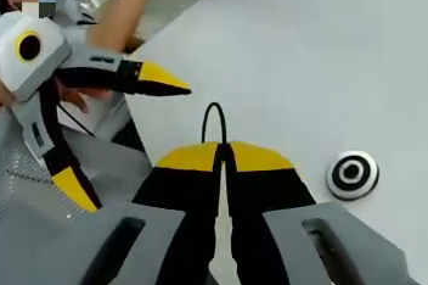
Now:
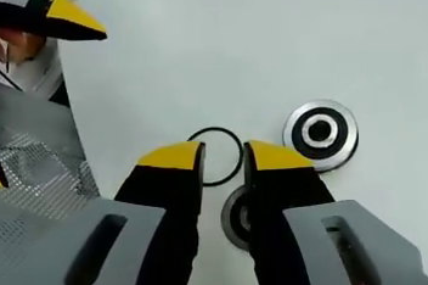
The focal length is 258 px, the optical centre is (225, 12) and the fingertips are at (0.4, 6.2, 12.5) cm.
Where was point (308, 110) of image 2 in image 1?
[343, 157]
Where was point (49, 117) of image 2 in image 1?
[129, 161]
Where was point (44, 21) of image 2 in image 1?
[135, 83]
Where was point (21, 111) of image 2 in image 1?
[103, 157]
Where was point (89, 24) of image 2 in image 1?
[176, 84]
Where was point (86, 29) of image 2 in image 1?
[174, 88]
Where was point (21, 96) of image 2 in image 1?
[97, 142]
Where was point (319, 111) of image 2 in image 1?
[351, 158]
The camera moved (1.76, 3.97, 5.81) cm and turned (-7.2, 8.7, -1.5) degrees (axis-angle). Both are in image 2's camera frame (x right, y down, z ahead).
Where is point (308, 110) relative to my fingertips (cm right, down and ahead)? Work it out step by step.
In image 1: (343, 157)
Lens distortion: too large to triangulate
Depth: about 13.5 cm
Right of the camera: about 4.8 cm
Down from the camera: about 5.6 cm
From the fingertips = (right, down, depth) - fingertips = (4.8, 5.6, 13.5) - (0.4, 6.2, 12.5) = (4.4, -0.6, 1.0) cm
Between the fingers? maybe
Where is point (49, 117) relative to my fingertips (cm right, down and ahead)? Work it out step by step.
In image 1: (129, 161)
Lens distortion: too large to triangulate
Depth: about 20.9 cm
Right of the camera: about -18.6 cm
Down from the camera: about 11.0 cm
From the fingertips = (right, down, depth) - fingertips = (-18.6, 11.0, 20.9) - (0.4, 6.2, 12.5) = (-19.0, 4.8, 8.4) cm
Between the fingers? no
